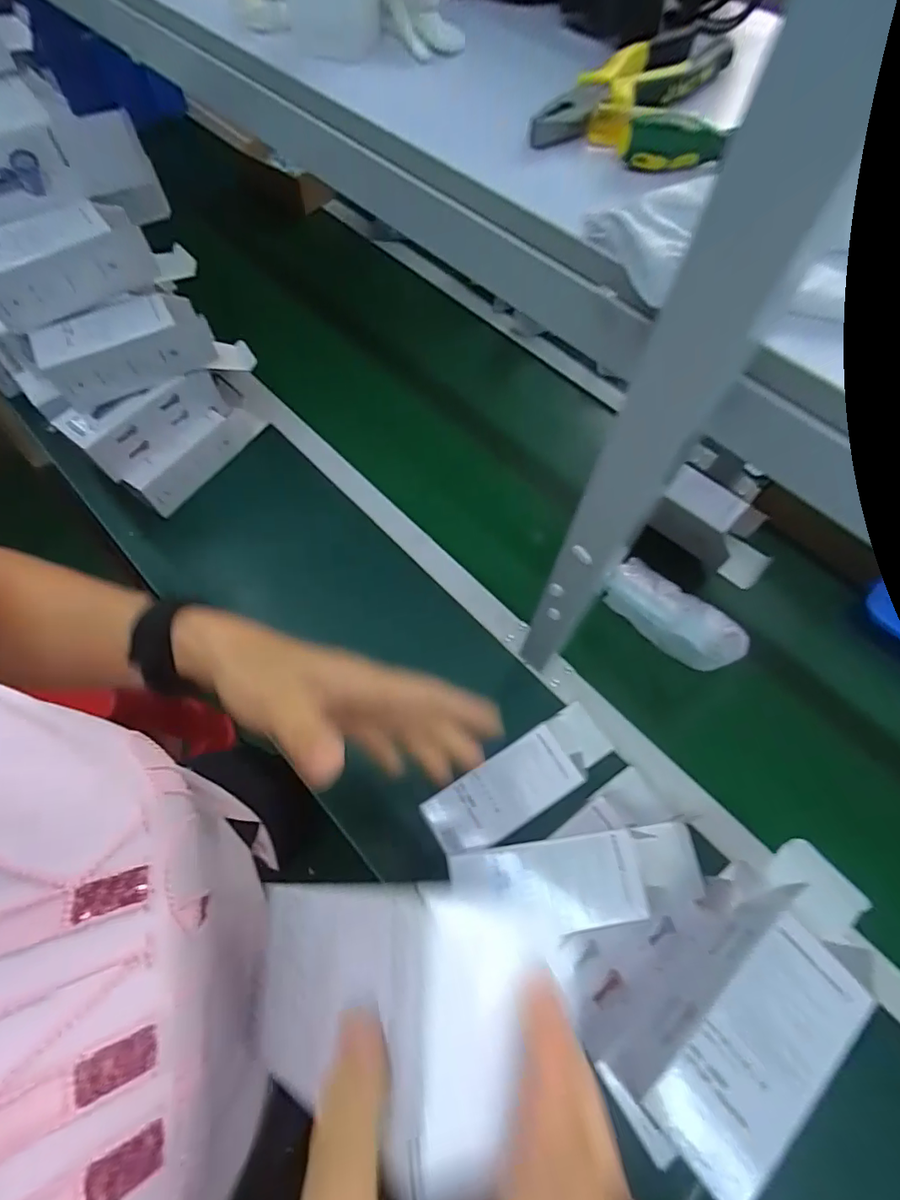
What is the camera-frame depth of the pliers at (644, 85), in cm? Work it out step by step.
Opposite edges: (532, 118), (734, 49)
Physical size parallel to the image plane ≈ 14.4 cm
Apparent size = √((734 - 532)² + (118 - 49)²) = 213 px
Focal length ≈ 500 px
Depth = focal length × physical size / apparent size = 500 × 14.4 / 213 = 33.8 cm
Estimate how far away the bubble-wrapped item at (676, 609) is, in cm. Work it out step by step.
Opposite edges: (609, 577), (740, 660)
Physical size parallel to the image plane ≈ 20.3 cm
Apparent size = √((740 - 609)² + (660 - 577)²) = 155 px
Depth = focal length × physical size / apparent size = 500 × 20.3 / 155 = 65.5 cm
